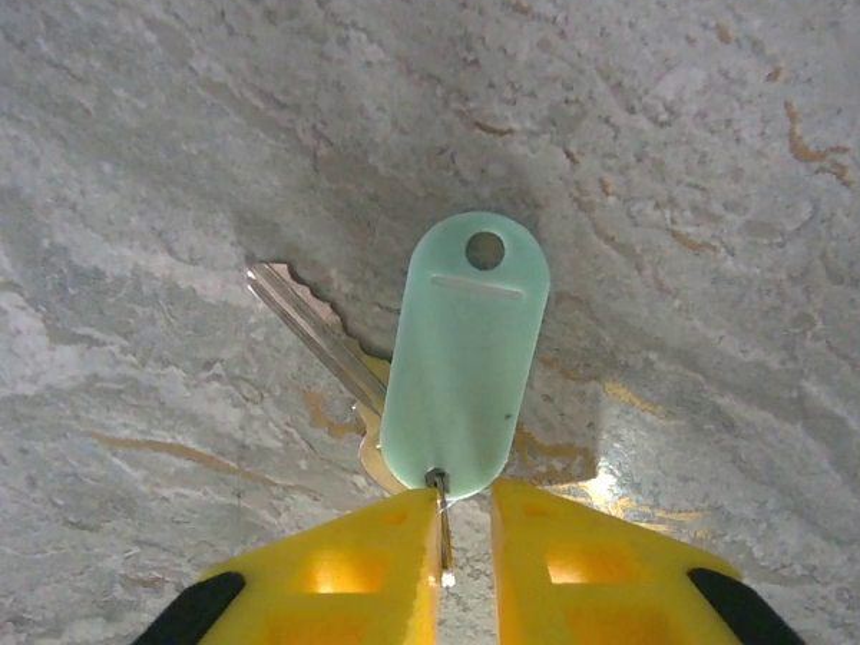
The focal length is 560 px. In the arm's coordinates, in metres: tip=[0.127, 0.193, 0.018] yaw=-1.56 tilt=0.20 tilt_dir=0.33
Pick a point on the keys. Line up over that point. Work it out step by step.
Keys: at (462, 351)
Spot straight below the gripper: (467, 507)
Gap right in the image ≈ 0.000 m
Gap up in the image ≈ 0.028 m
Image right, in the arm's axes = (cos(yaw), sin(yaw)) = (cos(-1.56), sin(-1.56)) = (0.011, -1.000)
Image up, in the arm's axes = (-sin(yaw), cos(yaw)) = (1.000, 0.011)
Move = gap right × image right + gap up × image up = 0.000 × (0.011, -1.000) + 0.028 × (1.000, 0.011) = (0.028, 0.000) m
Goal = tip + move = (0.127, 0.193) + (0.028, 0.000) = (0.155, 0.193) m
Length of the move = √(0.028² + 0.000²) = 0.028 m
Already lined up (within 0.02 m)? 0.028 ≥ 0.02, so no
